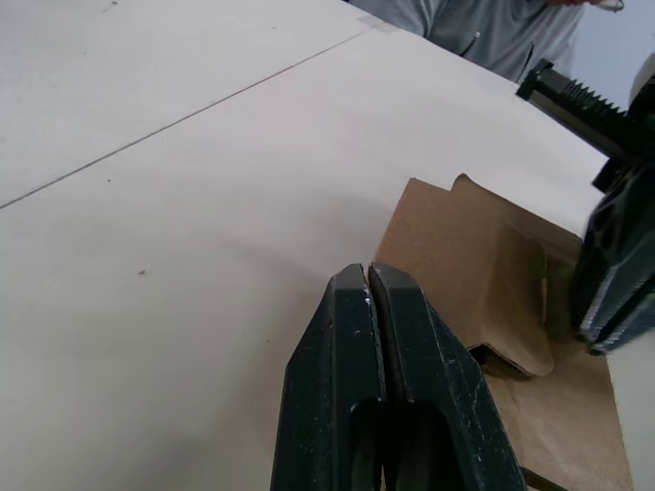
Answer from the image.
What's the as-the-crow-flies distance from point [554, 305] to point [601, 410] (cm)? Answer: 2.9cm.
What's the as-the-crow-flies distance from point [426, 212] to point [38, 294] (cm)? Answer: 13.1cm.
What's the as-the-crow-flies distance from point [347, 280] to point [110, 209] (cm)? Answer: 13.1cm.
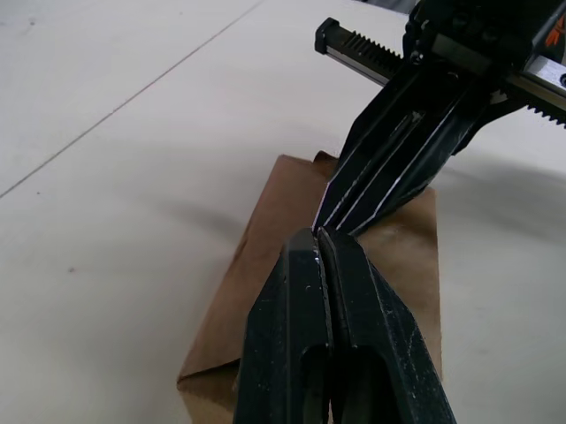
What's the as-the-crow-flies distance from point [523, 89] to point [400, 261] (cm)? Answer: 6.7cm.
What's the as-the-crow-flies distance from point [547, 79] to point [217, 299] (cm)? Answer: 12.4cm.
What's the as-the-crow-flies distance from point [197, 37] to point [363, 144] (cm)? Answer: 28.5cm.
